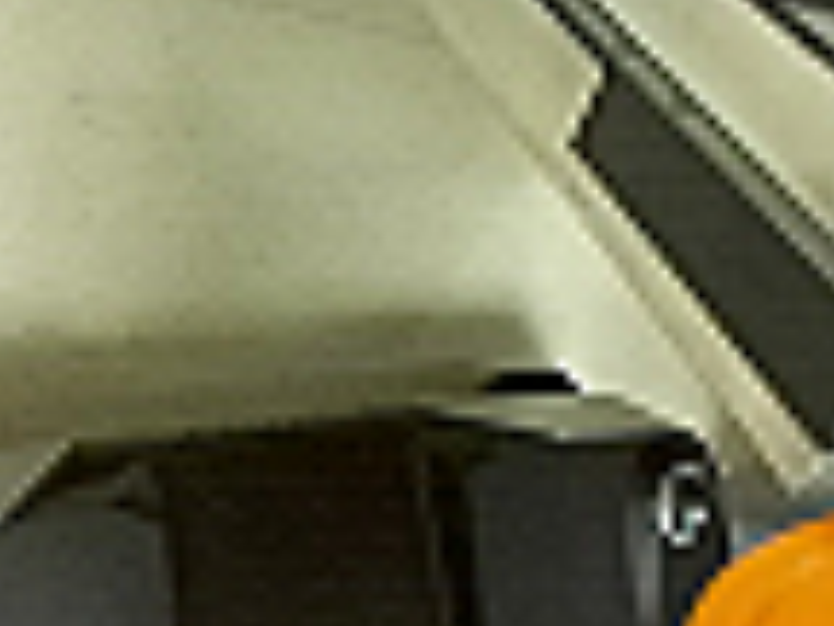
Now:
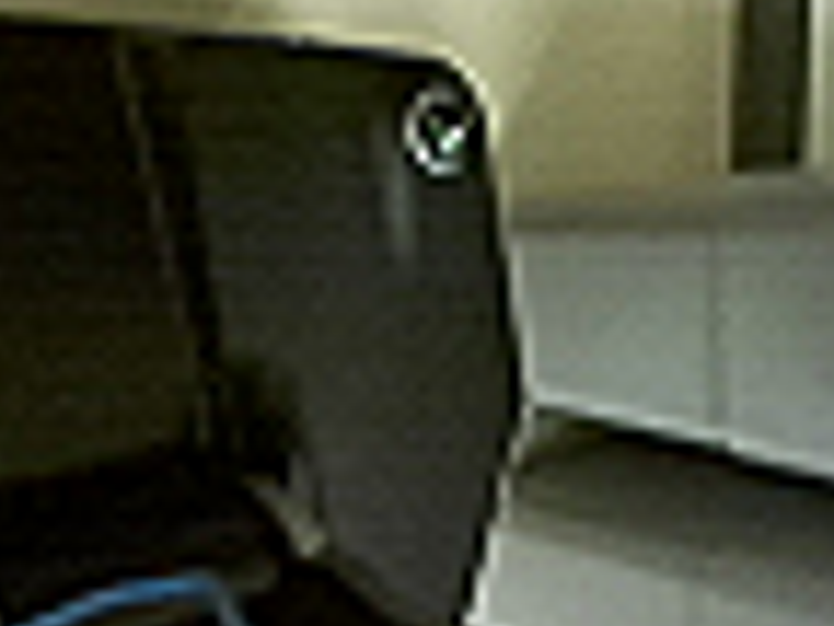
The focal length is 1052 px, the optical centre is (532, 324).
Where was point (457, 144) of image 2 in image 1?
[701, 517]
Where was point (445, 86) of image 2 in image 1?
[692, 461]
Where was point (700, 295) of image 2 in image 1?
out of view
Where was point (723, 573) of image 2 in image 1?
out of view
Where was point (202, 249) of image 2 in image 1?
out of view
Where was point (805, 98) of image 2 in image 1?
out of view
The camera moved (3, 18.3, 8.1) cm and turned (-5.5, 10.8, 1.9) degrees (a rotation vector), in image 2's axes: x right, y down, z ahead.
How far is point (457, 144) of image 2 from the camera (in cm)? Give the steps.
In image 1: (701, 517)
Lens distortion: small
With the camera's turn undone = (701, 517) rotated by (5.5, -10.8, -1.9) degrees = (505, 410)
Disparity in y = 410 − 144 = 266 px
Pixels from centre = 410 − 324 = 86 px
Depth = (focal length × move down − pixels from centre × move ahead) ÷ disparity = (1052 × 18.3 − 86 × 8.1) ÷ 266 = (19251.6 − 696.6) ÷ 266 = 18555 ÷ 266 = 69.8 cm
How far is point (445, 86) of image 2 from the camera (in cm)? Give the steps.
In image 1: (692, 461)
Lens distortion: small
With the camera's turn undone = (692, 461) rotated by (5.5, -10.8, -1.9) degrees = (495, 356)
Disparity in y = 356 − 86 = 270 px
Pixels from centre = 356 − 324 = 32 px
Depth = (focal length × move down − pixels from centre × move ahead) ÷ disparity = (1052 × 18.3 − 32 × 8.1) ÷ 270 = (19251.6 − 259.2) ÷ 270 = 18992.4 ÷ 270 = 70.3 cm
